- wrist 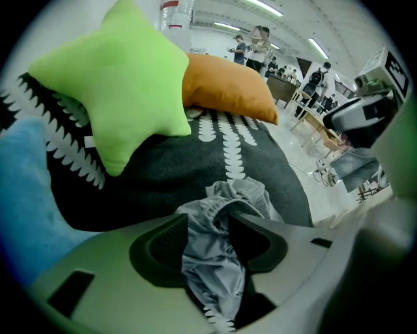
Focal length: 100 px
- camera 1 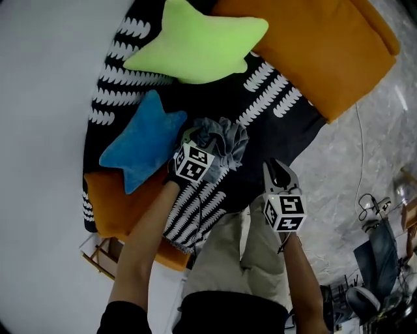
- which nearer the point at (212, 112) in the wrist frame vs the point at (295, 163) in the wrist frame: The point at (212, 112) in the wrist frame
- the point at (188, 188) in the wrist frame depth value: 19.2 cm
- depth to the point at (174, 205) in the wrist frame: 17.2 cm
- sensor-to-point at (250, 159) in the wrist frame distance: 25.4 cm
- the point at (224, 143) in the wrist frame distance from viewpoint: 26.7 cm
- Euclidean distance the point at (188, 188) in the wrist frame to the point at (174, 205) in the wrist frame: 4.1 cm
